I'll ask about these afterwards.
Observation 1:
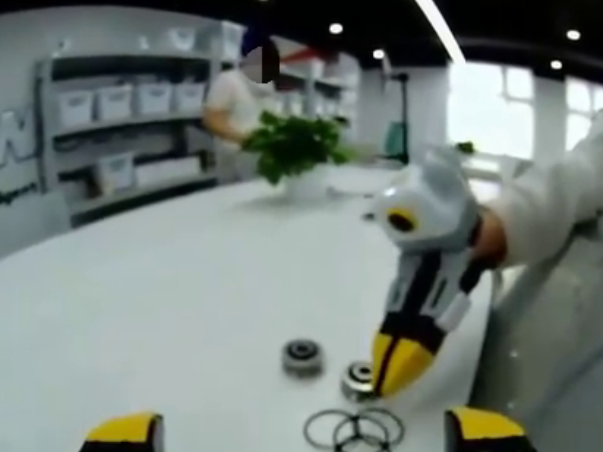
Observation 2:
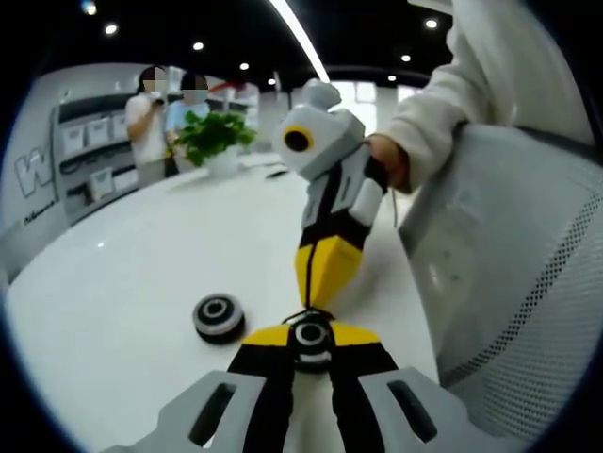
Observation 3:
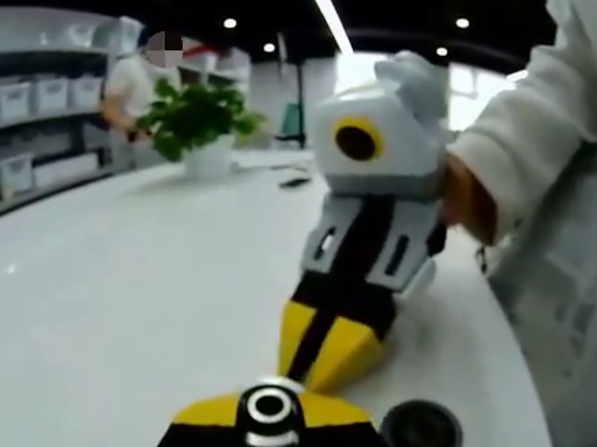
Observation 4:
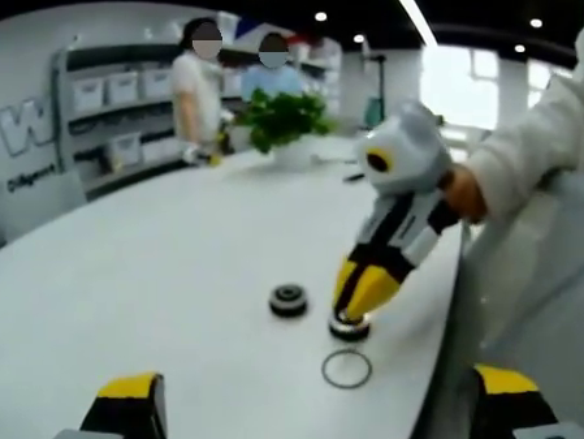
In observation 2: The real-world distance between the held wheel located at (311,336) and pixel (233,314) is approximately 0.06 m.
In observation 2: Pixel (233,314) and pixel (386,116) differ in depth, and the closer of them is pixel (233,314).
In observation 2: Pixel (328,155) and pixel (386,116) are 5.18 m apart.
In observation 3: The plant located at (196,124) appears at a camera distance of 0.70 m.
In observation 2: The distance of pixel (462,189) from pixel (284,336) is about 0.26 m.
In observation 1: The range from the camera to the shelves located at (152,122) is 2.16 m.
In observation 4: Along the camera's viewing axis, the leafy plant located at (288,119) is 0.90 m out.
